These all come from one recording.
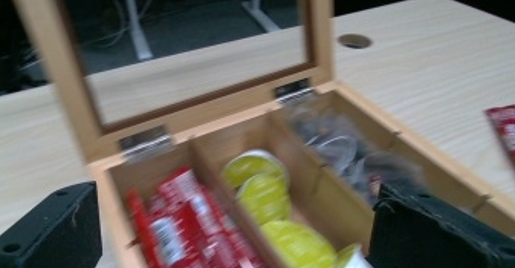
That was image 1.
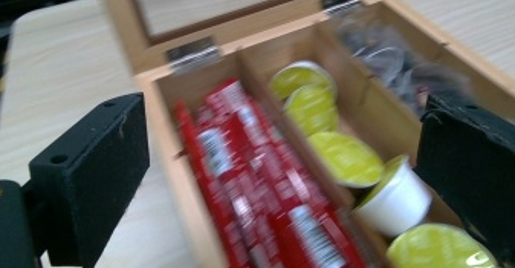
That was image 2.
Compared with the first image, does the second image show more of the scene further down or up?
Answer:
down
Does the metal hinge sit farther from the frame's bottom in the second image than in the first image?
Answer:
yes
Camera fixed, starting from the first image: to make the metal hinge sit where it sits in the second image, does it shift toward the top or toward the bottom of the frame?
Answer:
toward the top
